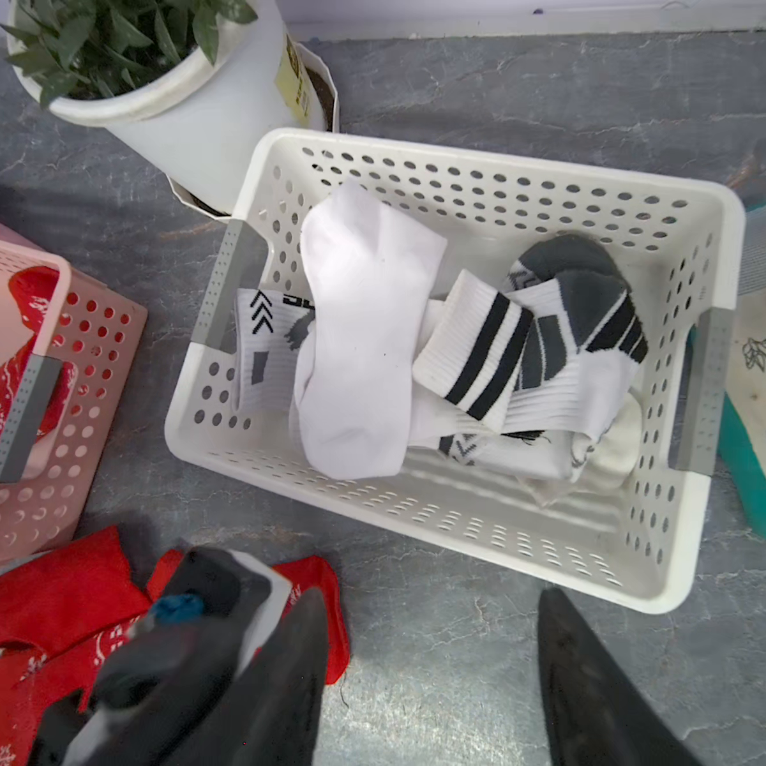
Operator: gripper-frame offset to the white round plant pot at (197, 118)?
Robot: left by 0.140 meters, up by 0.100 meters, forward by 0.229 meters
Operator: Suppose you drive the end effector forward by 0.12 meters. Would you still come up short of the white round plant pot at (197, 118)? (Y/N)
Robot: Y
